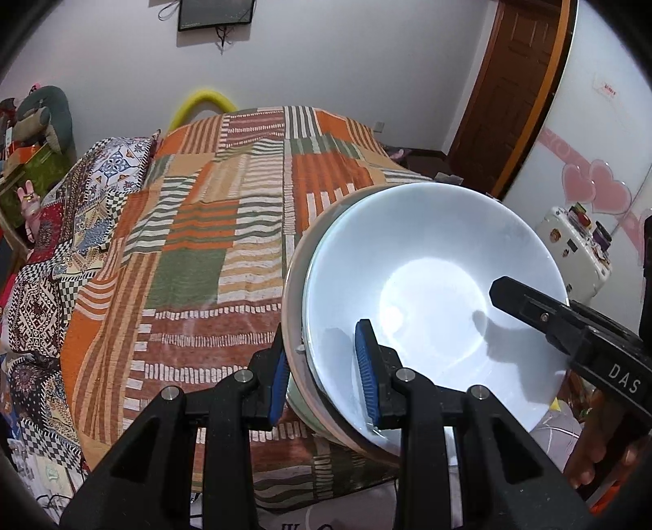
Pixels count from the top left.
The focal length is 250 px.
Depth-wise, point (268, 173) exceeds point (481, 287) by 12.8 inches.
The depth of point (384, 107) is 63.3 inches.
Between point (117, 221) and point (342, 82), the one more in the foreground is point (117, 221).
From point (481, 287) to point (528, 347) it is 2.1 inches.
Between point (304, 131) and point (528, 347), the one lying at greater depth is point (304, 131).
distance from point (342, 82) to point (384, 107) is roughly 16.8 inches
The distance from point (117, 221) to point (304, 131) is 22.1 inches.
